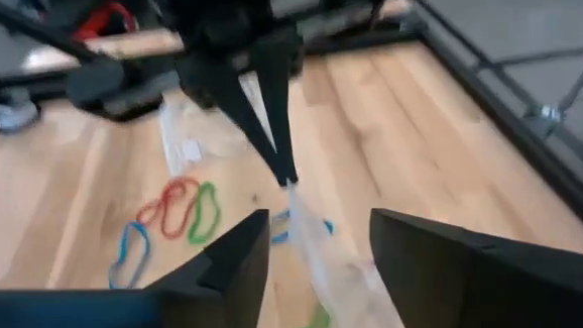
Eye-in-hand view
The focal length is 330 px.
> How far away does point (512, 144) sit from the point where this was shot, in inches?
15.8 in
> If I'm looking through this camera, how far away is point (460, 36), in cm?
200.0 cm
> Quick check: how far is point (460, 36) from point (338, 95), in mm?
1916 mm
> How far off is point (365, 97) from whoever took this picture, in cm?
48.2 cm
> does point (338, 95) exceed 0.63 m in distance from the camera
no
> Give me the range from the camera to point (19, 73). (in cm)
54.7 cm
